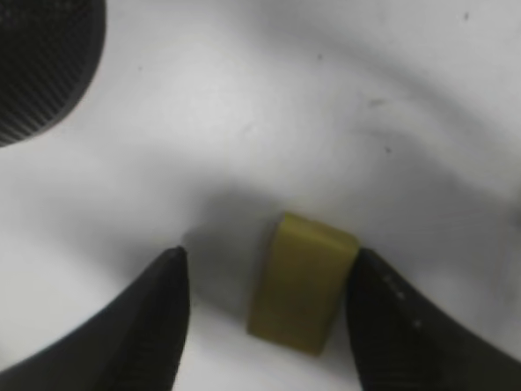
Prompt: By how much, and which way, is the yellow eraser off to the side of the gripper? (Unit: centimetres) Use a full sentence.
Response: The lateral offset of the yellow eraser from the gripper fingertips is 0.9 centimeters to the right.

Prompt: distance camera the yellow eraser
(Unit: centimetres) Use a full sentence.
Response: The estimated depth of the yellow eraser from the camera is 11.8 centimeters.

